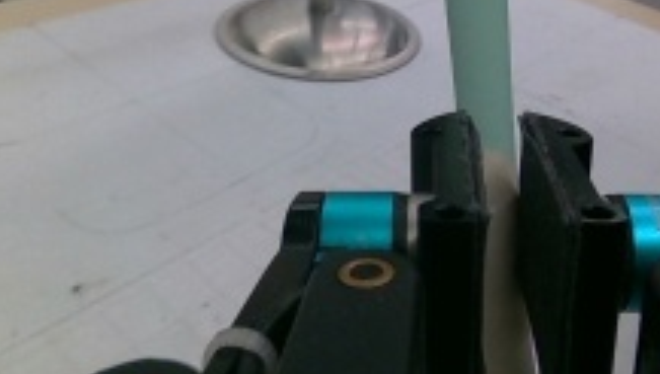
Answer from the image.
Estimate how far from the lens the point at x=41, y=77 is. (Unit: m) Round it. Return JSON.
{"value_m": 0.42}
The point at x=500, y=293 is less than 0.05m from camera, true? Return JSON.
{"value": false}
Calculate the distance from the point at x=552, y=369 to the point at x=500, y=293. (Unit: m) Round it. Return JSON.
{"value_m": 0.02}
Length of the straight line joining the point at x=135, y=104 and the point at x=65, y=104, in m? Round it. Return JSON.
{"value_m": 0.04}
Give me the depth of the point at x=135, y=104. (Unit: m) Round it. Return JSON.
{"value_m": 0.40}
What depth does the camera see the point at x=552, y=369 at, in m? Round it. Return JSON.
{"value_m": 0.08}
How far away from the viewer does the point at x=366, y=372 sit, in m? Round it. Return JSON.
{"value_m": 0.06}
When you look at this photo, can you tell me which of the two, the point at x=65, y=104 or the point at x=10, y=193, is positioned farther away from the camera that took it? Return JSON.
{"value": "point at x=65, y=104"}
